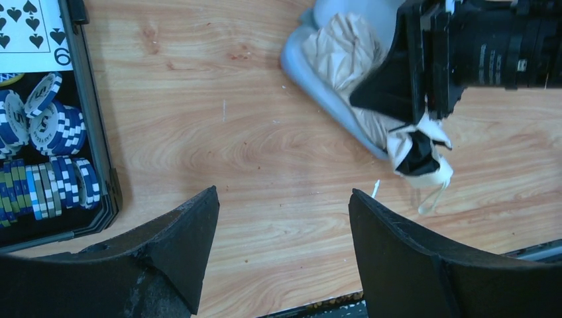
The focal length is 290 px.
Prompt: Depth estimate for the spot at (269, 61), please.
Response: It's about 31.0 cm away.

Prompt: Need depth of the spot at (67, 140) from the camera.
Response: Depth: 20.6 cm.

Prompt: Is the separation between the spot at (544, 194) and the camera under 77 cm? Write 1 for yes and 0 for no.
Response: 1

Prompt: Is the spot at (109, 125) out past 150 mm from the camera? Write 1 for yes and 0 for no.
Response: 1

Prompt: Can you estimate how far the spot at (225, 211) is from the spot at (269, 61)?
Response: Roughly 16.5 cm in a straight line.

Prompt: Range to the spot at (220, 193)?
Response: It's 28.5 cm away.

